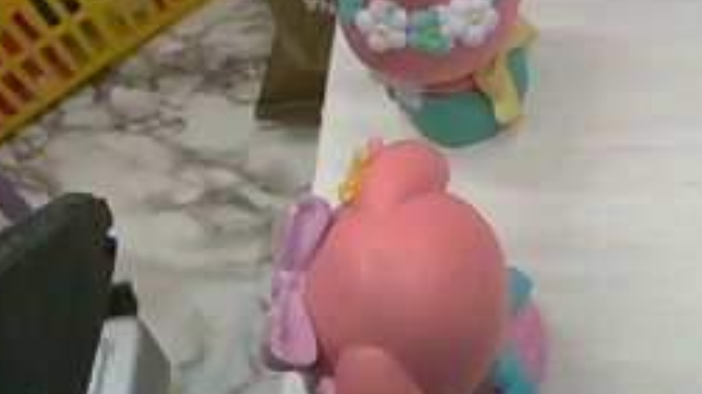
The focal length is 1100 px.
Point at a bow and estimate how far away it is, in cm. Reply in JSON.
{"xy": [292, 347], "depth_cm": 18.4}
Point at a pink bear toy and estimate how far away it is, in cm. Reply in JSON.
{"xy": [409, 328], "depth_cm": 18.0}
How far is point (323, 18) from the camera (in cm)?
67.3
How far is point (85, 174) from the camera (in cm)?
70.9
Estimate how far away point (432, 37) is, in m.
0.221
